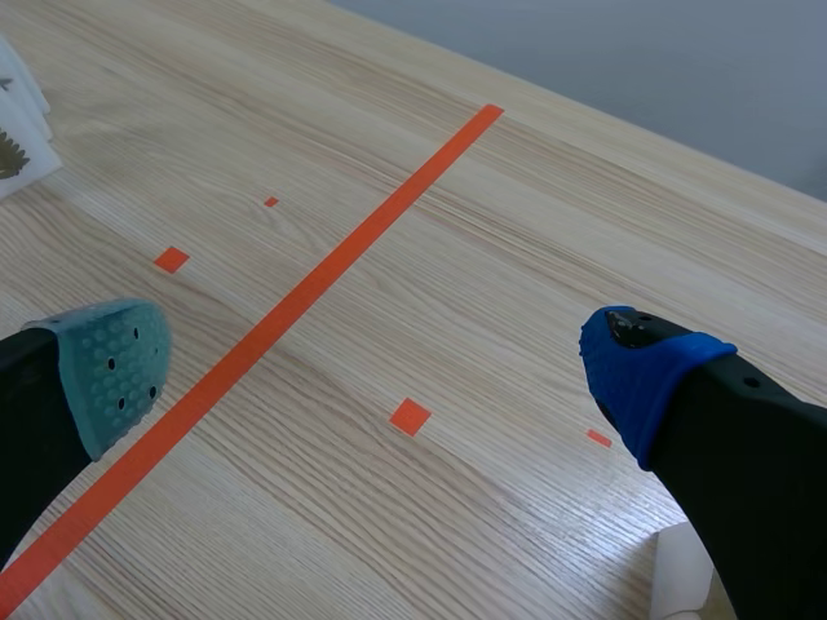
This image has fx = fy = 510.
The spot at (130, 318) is 0.215 m above the table.
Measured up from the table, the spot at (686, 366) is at 0.229 m.
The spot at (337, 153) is 0.000 m above the table.
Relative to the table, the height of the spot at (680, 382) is 0.226 m.
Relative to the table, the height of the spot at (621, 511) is 0.000 m.
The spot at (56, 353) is 0.225 m above the table.
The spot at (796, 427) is 0.242 m above the table.
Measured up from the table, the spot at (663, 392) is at 0.222 m.
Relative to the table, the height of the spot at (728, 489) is 0.225 m.
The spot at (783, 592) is 0.227 m above the table.
